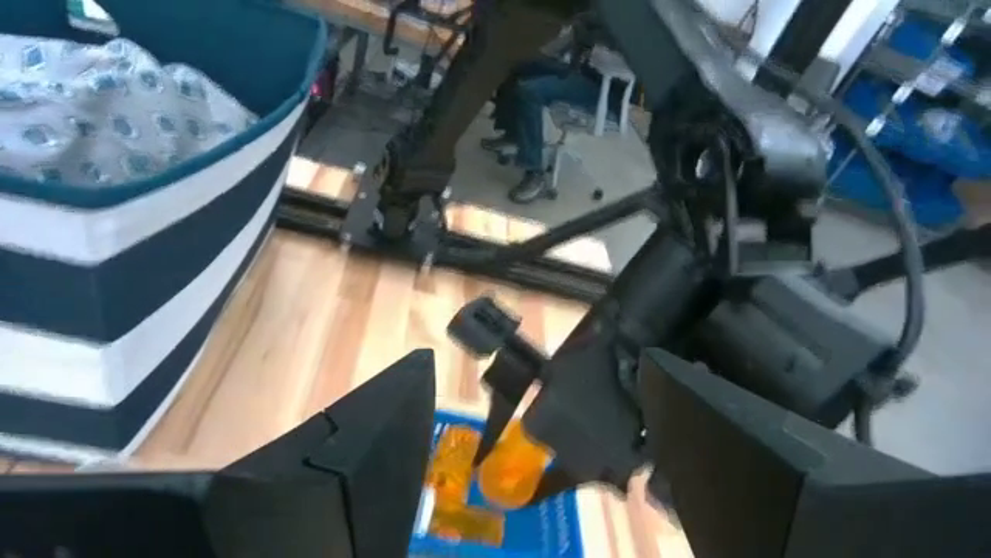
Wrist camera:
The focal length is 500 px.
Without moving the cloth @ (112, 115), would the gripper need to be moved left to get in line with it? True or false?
true
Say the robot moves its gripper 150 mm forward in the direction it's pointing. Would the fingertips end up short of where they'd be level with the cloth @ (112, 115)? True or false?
true
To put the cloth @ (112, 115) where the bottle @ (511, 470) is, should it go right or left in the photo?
right
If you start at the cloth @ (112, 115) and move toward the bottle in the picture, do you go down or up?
down
